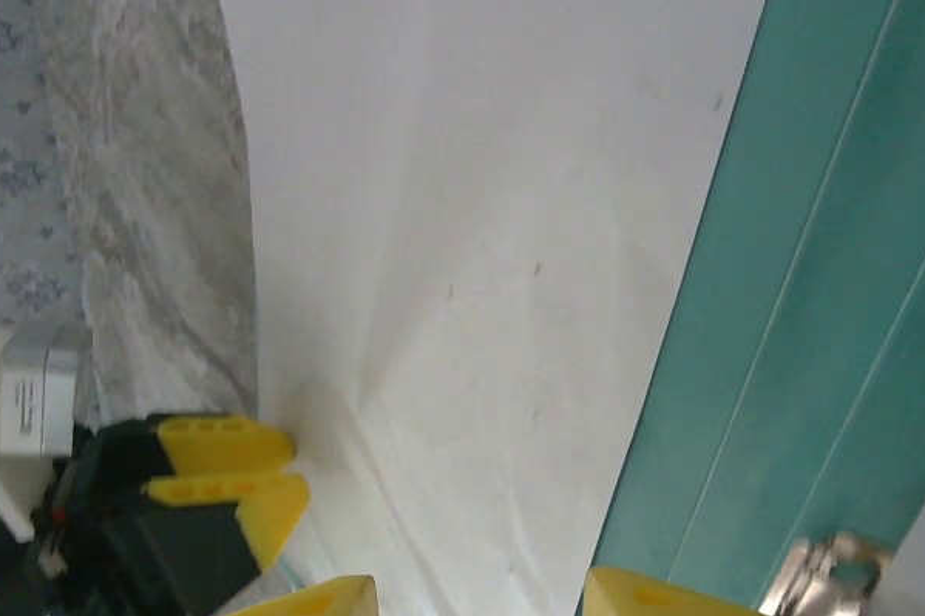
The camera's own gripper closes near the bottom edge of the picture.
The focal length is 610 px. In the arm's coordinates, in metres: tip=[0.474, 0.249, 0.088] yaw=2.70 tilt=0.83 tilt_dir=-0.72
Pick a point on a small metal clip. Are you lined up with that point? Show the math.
Small metal clip: pixel (826, 575)
Spot straight below the gripper: (697, 469)
Error right in the picture ≈ 0.029 m
Error up in the picture ≈ -0.016 m
Picture right, in the arm's axes = (cos(yaw), sin(yaw)) = (cos(2.70), sin(2.70)) = (-0.904, 0.427)
Picture up, in the arm's axes = (-sin(yaw), cos(yaw)) = (-0.427, -0.904)
Move = error right × picture right + error up × picture up = 0.029 × (-0.904, 0.427) + (-0.016) × (-0.427, -0.904) = (-0.019, 0.027) m
Target = tip + move = (0.474, 0.249) + (-0.019, 0.027) = (0.455, 0.276) m
Length of the move = √((-0.019)² + 0.027²) = 0.033 m
Lined up (within 0.02 m)? 0.033 ≥ 0.02, so no
